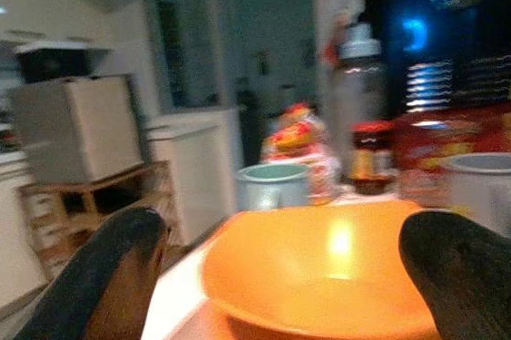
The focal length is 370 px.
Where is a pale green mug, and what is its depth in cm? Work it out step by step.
Position in the image: (274, 184)
Opposite edges: (239, 188), (308, 184)
Size in pixels = √((308 − 239)² + (188 − 184)²) = 69 px
True size ≈ 7.8 cm
Distance = focal length × true size ÷ size in pixels = 370 × 7.8 ÷ 69 = 41.8 cm
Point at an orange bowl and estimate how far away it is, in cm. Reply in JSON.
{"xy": [326, 269], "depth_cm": 30.3}
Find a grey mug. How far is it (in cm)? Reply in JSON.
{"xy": [488, 189], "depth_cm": 33.7}
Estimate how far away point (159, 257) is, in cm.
9.5
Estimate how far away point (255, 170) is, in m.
0.452
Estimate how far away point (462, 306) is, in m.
0.076
